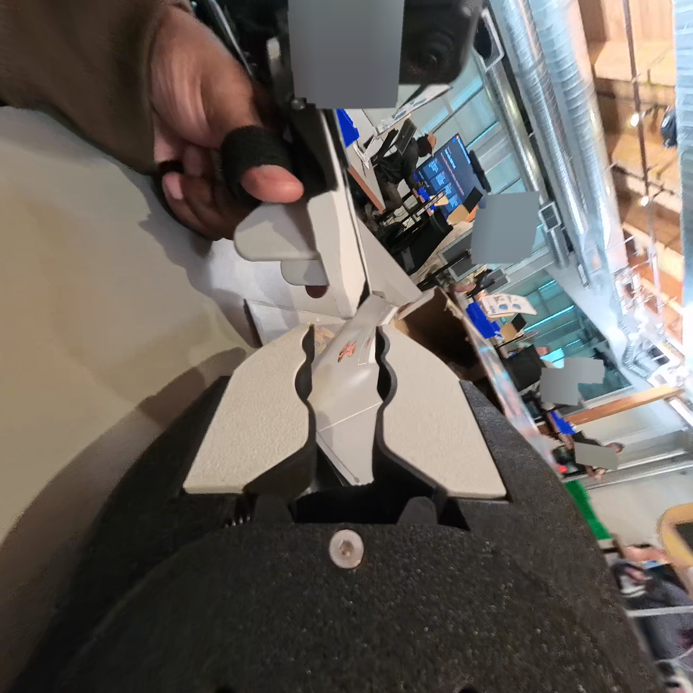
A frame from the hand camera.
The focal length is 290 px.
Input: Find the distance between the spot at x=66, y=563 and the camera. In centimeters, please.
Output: The spot at x=66, y=563 sits about 8.4 cm away.
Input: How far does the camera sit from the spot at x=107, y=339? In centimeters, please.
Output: Depth: 12.2 cm.
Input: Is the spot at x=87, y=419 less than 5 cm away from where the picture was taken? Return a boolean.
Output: false
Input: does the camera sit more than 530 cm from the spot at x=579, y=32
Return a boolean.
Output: false
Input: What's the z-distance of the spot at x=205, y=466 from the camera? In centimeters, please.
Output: The depth is 6.6 cm.
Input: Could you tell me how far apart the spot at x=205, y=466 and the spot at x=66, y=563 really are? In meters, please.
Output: It comes to 0.063 m.
